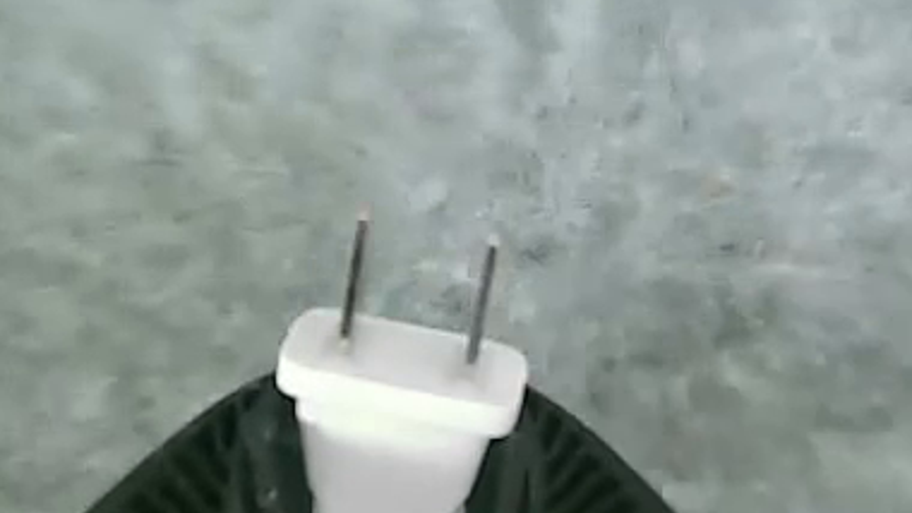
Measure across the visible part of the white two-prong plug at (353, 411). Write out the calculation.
Real span ≈ 2.5 cm
Edges: (278, 371), (474, 477)
Span in pixels = √((474 − 278)² + (477 − 371)²) = 223 px
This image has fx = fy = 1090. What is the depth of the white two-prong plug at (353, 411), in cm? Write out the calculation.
Distance = focal length × real span ÷ span in pixels = 1090 × 2.5 ÷ 223 = 12.2 cm
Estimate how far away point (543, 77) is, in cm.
16.6
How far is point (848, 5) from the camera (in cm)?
15.9
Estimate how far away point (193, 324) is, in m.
0.19
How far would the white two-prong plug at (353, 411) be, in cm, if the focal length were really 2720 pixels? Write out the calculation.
Distance = focal length × real span ÷ span in pixels = 2720 × 2.5 ÷ 223 = 30.5 cm
